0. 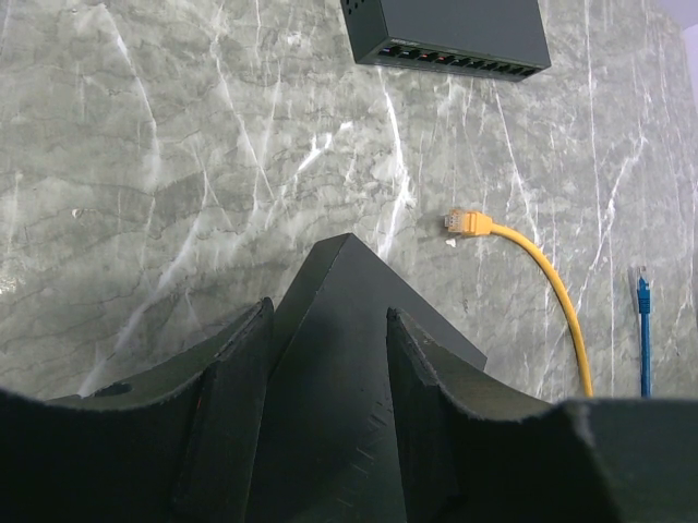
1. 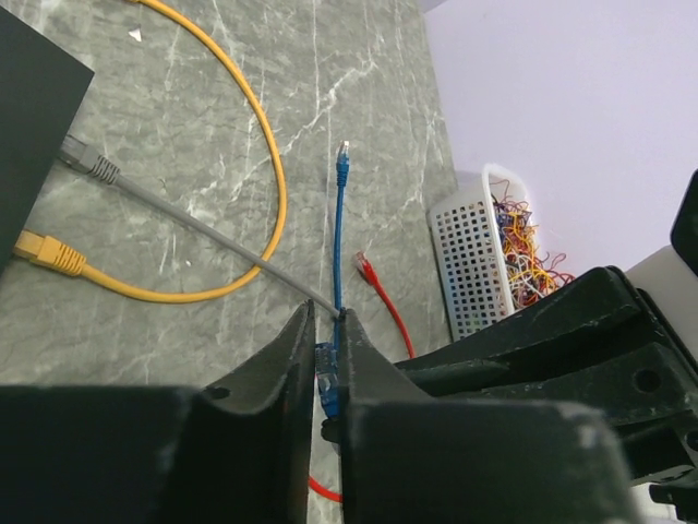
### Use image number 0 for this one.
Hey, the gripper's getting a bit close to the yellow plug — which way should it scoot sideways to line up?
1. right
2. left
1.

